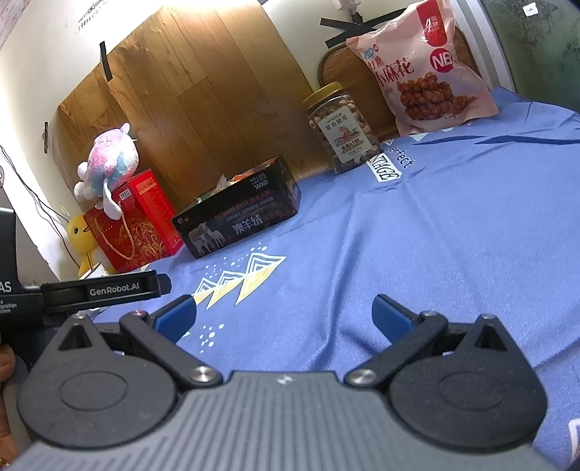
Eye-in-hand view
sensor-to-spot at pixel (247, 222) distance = 42.7 centimetres
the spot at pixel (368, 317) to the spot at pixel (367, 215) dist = 13.5 centimetres
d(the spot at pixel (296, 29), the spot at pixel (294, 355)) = 59.0 centimetres
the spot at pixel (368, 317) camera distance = 18.0 centimetres
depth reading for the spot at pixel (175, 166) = 61.7 centimetres
